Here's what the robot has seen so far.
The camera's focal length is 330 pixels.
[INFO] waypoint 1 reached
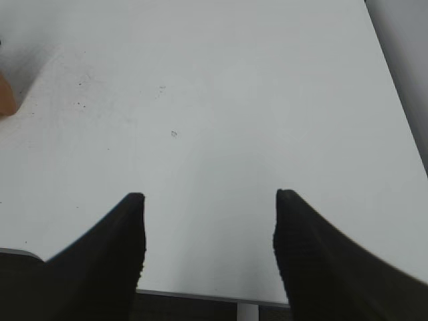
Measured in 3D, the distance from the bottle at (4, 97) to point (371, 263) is 0.429 m.
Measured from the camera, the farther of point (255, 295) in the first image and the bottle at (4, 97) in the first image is the bottle at (4, 97) in the first image.
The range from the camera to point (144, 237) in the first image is 0.114 m.
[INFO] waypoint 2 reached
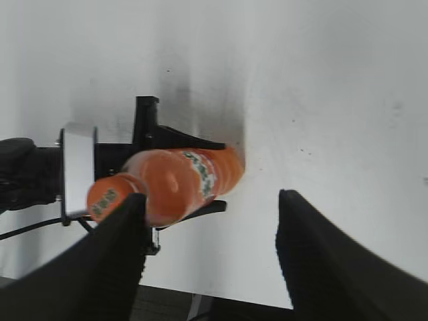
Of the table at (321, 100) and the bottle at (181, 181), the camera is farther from the table.
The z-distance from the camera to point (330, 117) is 0.376 m.
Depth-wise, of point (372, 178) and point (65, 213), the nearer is point (65, 213).
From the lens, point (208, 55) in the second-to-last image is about 0.503 m away.
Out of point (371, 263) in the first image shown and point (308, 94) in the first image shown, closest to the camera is point (371, 263) in the first image shown.
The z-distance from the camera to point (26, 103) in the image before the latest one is 0.416 m.
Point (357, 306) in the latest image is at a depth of 0.059 m.
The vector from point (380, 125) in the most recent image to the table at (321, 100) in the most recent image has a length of 0.068 m.
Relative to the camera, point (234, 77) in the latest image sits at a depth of 0.408 m.
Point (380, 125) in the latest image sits 0.360 m from the camera.
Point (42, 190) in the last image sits 0.334 m from the camera.
